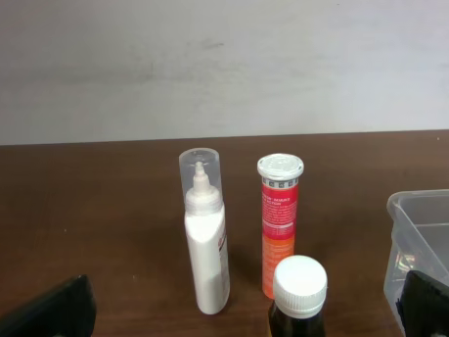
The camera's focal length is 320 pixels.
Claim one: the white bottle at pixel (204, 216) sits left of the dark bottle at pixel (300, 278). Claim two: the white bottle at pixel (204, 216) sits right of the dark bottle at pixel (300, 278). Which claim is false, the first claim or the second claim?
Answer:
the second claim
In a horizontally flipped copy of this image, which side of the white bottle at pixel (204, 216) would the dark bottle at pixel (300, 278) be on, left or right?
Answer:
left
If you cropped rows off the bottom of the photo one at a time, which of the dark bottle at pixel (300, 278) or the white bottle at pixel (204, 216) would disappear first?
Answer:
the dark bottle
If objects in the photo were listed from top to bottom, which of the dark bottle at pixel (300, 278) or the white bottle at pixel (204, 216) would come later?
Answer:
the dark bottle
